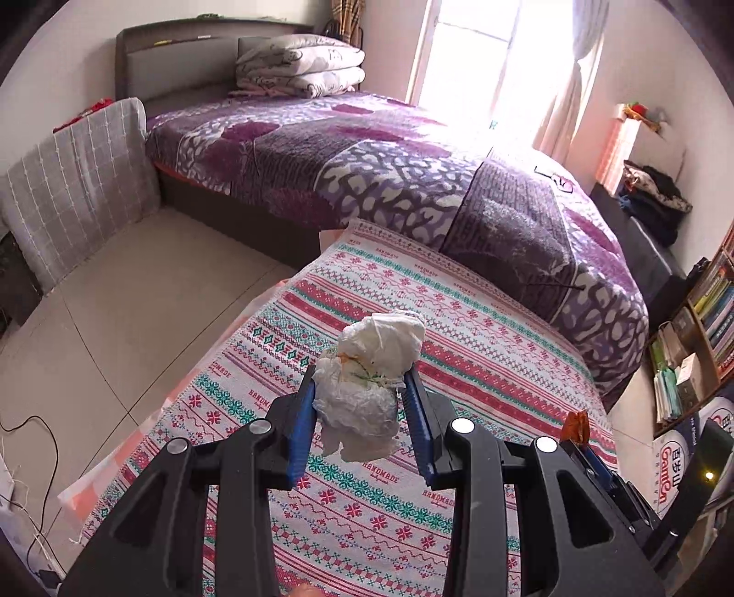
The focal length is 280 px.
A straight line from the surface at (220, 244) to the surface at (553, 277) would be 0.91m long.
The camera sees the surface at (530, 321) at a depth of 0.42m.
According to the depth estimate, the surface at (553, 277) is 0.43m from the camera.
